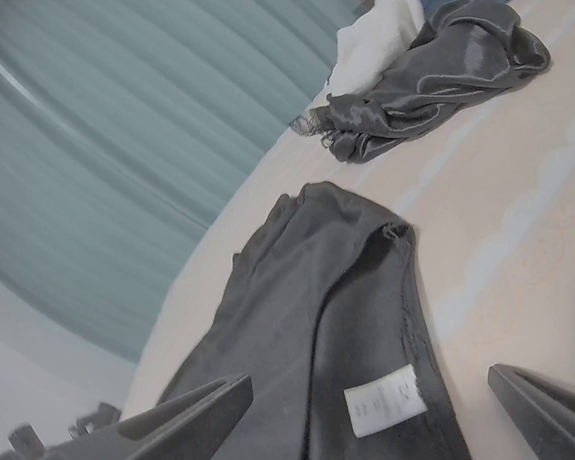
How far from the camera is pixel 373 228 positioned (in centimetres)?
13.8

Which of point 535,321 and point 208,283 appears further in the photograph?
point 208,283

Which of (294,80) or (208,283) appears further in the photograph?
(294,80)

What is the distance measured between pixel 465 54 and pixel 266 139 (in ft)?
4.681

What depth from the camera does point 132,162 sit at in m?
1.479

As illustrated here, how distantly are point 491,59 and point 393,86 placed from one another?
0.293 ft

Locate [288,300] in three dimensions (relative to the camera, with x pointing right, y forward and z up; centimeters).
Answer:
(-0.1, 20.0, -5.5)

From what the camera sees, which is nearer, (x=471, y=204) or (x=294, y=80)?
(x=471, y=204)

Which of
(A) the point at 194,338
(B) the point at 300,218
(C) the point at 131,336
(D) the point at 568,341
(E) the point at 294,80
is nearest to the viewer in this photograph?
(D) the point at 568,341

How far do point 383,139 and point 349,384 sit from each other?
196mm

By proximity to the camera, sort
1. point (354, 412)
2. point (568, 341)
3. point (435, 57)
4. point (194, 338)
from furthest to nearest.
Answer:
point (194, 338)
point (435, 57)
point (354, 412)
point (568, 341)

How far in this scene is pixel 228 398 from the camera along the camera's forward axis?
0.079 meters

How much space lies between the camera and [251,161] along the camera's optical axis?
1.533 meters

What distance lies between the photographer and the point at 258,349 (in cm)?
19.8

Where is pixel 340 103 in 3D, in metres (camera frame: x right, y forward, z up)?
(0.047, 0.240, 0.125)

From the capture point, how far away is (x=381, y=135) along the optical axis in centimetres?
20.5

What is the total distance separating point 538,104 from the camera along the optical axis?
3.68 inches

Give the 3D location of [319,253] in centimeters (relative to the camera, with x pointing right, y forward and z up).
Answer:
(2.3, 18.8, -1.7)

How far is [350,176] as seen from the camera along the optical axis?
243 millimetres

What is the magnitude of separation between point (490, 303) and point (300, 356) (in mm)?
114

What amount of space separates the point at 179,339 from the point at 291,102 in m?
1.308

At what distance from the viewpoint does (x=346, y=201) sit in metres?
0.189

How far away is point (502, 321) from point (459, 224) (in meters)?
0.054
